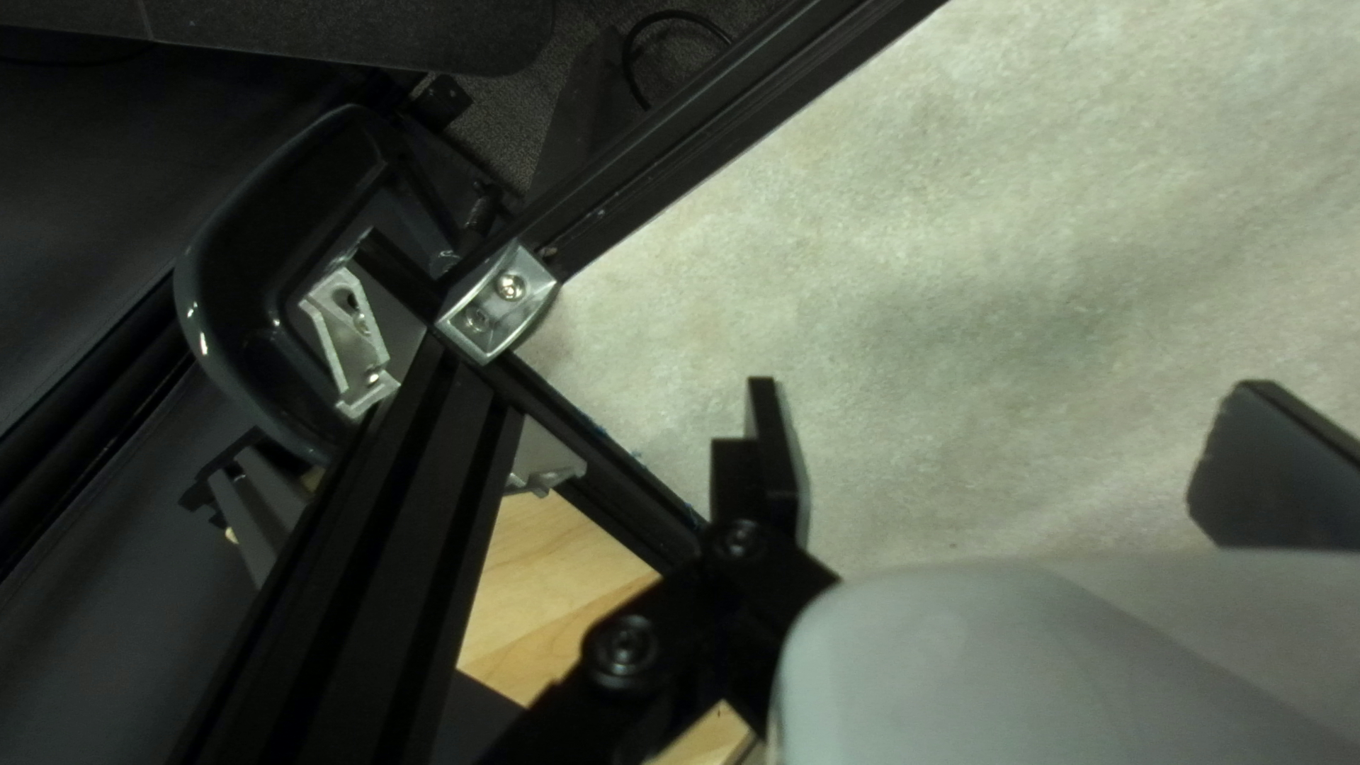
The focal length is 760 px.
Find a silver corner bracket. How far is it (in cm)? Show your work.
Pixel: (498, 301)
Edge pixels: (454, 342), (539, 262)
Apparent span = √((539 − 454)² + (342 − 262)²) = 117 px
Physical span ≈ 3.5 cm
Depth = focal length × physical span / apparent span = 760 × 3.5 / 117 = 22.7 cm
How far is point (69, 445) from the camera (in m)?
0.481
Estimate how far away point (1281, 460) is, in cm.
13.0
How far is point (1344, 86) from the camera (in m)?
0.197
